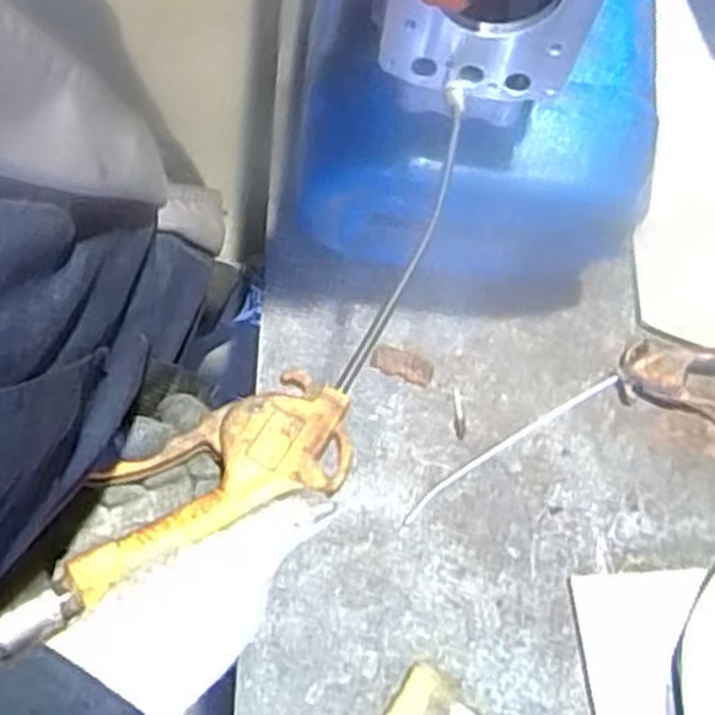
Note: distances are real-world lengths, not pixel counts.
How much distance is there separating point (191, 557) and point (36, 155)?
180 millimetres

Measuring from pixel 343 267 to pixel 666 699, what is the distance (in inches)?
18.43

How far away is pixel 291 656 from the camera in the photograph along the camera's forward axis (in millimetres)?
818

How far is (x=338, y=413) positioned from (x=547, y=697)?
527mm

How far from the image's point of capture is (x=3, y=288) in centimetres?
21.5

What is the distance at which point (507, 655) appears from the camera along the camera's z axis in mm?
830

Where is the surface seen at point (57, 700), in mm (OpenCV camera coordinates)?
(-102, 113, 308)

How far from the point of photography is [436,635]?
82.9cm

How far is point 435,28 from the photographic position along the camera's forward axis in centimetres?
53.9

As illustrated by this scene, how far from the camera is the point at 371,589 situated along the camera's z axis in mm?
832

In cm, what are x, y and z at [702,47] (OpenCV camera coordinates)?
(37.0, -33.6, 94.0)

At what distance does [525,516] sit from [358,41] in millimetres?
458

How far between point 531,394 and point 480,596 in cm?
18.7

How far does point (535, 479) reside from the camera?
0.859m

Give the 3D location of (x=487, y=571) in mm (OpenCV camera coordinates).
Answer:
(113, 187, 843)

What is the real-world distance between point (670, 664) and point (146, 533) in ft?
2.065

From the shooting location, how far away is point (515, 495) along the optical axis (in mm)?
856

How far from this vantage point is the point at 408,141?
651mm
